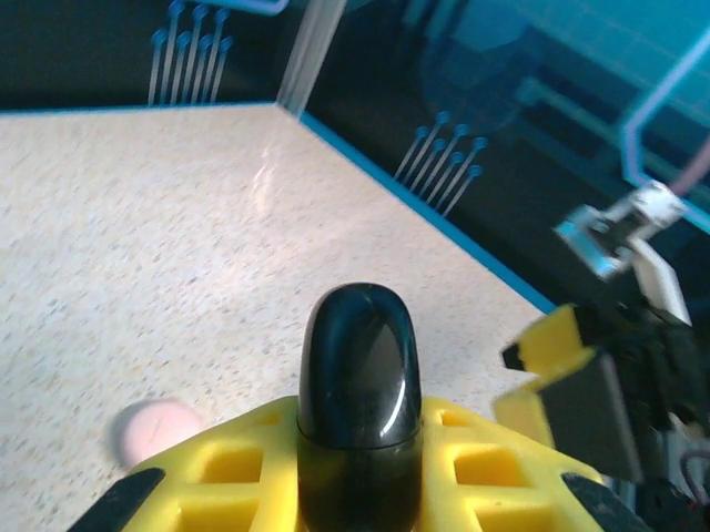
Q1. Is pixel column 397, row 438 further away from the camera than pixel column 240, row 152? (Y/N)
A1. N

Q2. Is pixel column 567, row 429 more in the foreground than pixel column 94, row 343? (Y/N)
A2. Y

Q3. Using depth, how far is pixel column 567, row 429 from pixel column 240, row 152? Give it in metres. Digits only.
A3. 0.530

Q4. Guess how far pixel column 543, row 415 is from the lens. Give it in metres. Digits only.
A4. 0.208

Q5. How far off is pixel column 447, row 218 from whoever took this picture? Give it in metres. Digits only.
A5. 0.735

